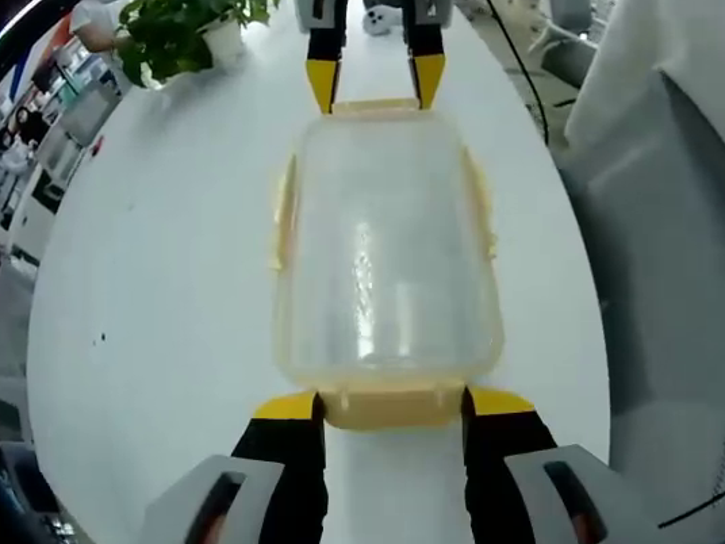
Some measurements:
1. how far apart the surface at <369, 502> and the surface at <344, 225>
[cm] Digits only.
22.2
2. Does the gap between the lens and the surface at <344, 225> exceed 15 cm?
Yes
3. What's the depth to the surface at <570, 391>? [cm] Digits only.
17.7
